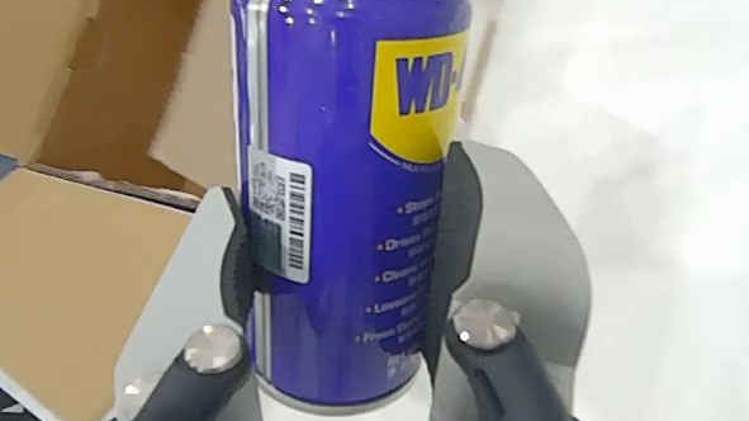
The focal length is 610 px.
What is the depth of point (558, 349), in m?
0.091
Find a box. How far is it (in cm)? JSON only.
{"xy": [66, 39], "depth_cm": 51.7}
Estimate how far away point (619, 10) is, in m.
0.407
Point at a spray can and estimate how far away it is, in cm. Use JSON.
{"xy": [349, 8], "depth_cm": 9.3}
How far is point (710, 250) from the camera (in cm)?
33.2
